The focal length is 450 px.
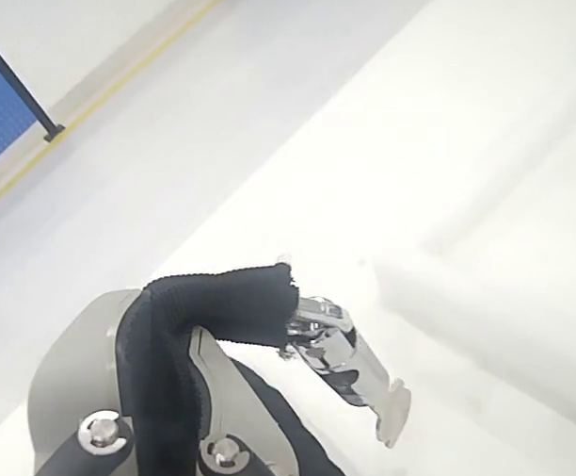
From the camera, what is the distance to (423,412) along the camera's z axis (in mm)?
279

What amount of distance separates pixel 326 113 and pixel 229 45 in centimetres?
224.2

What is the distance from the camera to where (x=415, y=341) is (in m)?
0.315

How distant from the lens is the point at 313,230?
424 millimetres

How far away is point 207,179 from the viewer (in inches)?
70.80

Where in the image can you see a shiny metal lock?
(338,353)

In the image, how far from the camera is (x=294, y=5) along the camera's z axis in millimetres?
2575

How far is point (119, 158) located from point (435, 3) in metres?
1.877

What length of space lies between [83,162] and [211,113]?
77.4 cm

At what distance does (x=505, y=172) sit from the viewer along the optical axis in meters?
0.361

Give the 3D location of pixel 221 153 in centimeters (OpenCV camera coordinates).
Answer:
(-26.4, -33.6, 189.3)

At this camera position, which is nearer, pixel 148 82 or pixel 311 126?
pixel 311 126

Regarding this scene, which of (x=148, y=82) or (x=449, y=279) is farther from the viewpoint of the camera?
(x=148, y=82)

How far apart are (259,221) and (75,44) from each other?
283.6 cm

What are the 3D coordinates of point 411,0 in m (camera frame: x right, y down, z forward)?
(0.467, -0.921, 2.136)

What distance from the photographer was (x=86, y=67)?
9.280 ft

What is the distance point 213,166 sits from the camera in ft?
6.035

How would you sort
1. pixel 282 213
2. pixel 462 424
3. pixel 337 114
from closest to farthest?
pixel 462 424, pixel 282 213, pixel 337 114
